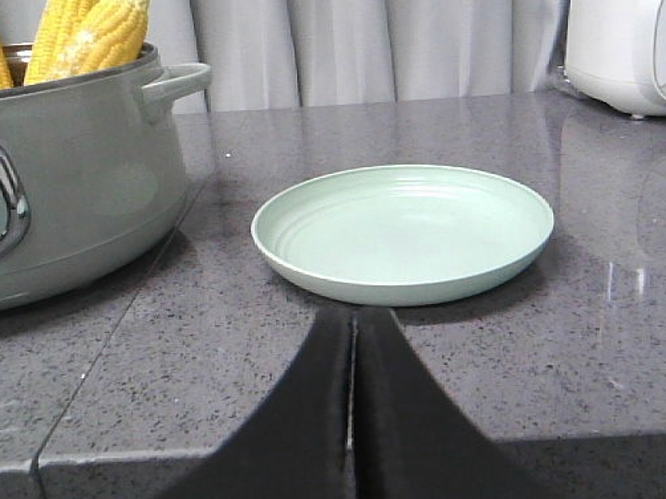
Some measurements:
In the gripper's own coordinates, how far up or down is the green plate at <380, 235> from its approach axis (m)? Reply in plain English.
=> The up/down move of the end effector in its own frame that lines it up with the green plate at <380, 235> is 0.119m down.
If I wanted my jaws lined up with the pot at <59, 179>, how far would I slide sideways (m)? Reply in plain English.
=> The lateral move that lines the hand up with the pot at <59, 179> is 0.162m left.
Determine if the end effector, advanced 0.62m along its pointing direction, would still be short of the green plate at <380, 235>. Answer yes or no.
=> No.
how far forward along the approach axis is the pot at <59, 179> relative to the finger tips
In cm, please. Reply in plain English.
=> Only counting the approach direction, the pot at <59, 179> is forward of the fingertip plane by 24.6cm.
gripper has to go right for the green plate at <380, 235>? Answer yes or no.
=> Yes.
